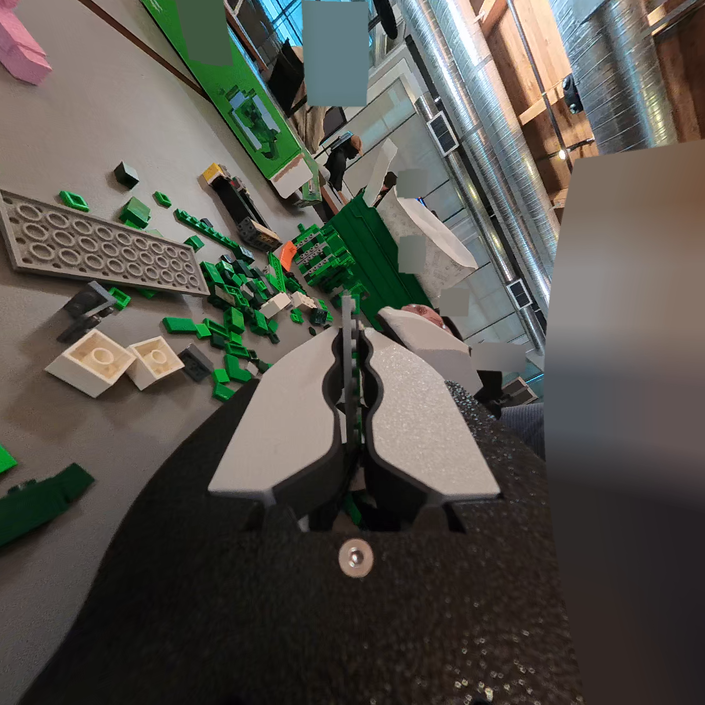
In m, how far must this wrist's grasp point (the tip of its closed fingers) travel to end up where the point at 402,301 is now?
0.486

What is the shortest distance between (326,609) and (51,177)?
200 millimetres

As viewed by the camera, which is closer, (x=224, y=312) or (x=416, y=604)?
(x=416, y=604)

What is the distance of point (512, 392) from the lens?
2404 mm

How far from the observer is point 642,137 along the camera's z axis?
2060 millimetres

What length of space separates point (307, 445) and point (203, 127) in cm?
44.4

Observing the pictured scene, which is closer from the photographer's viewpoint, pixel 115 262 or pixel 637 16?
pixel 115 262

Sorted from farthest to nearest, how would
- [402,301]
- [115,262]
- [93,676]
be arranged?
[402,301], [115,262], [93,676]

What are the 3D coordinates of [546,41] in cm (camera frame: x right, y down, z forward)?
(215.5, -344.9, 327.8)

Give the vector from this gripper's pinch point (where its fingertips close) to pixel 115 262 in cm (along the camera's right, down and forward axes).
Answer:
(-10.5, -3.1, -1.2)

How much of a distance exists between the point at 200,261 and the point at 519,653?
0.232 meters

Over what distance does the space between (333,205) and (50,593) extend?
1876mm

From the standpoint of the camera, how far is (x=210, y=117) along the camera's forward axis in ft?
1.321

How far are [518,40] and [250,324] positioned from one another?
558.6 cm

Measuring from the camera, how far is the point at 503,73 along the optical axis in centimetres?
421.9

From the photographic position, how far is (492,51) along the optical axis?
4.158 metres

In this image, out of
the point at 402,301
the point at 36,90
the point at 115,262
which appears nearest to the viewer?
the point at 115,262

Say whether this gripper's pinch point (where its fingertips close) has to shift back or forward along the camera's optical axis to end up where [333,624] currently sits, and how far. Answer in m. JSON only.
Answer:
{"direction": "back", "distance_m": 0.101}

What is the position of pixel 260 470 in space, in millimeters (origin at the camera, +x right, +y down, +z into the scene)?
(-21, 27, 68)

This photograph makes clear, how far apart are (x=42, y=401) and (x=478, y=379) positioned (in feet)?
0.595

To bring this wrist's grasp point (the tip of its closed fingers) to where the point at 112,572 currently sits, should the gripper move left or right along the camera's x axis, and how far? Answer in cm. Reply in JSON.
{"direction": "left", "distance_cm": 4.1}

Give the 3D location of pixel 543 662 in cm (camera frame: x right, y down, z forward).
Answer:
(2.6, 4.1, 3.9)

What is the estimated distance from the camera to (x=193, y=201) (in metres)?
0.240

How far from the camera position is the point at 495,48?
13.410 feet

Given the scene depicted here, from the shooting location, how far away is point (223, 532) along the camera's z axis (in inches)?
2.21

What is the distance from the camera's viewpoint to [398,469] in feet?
0.224
